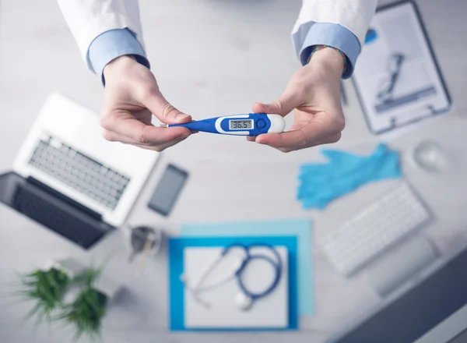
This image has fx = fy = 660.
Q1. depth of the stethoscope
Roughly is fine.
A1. 1.7 meters

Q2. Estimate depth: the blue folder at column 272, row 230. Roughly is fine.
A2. 1.7 meters

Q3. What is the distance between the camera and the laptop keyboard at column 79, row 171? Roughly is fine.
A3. 1.7 meters

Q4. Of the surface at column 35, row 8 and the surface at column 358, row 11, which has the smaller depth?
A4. the surface at column 358, row 11

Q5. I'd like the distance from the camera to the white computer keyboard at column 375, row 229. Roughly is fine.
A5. 1.7 meters

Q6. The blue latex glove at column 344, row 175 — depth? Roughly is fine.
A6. 1.7 meters

